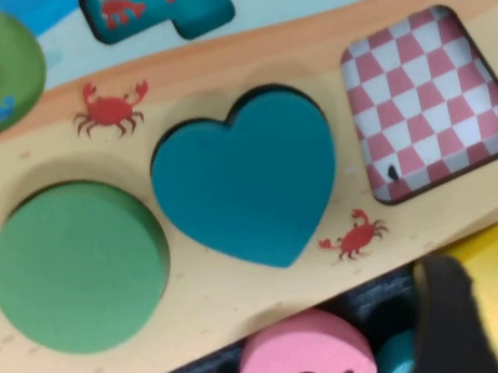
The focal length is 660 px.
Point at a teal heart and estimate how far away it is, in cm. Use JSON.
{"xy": [249, 175], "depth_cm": 12.8}
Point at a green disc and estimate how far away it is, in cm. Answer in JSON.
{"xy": [79, 266], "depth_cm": 13.0}
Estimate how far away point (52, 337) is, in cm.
13.0
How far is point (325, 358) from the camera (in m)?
0.134
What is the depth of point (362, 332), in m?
0.141
